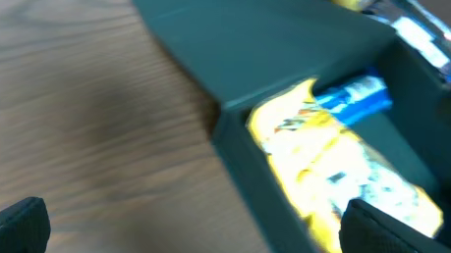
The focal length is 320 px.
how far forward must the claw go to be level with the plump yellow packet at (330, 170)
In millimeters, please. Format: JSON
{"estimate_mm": 130}

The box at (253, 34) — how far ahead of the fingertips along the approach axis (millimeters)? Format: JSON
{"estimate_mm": 259}

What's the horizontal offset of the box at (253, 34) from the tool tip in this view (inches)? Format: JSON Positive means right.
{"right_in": 2.5}

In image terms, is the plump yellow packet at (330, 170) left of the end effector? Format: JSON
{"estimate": false}

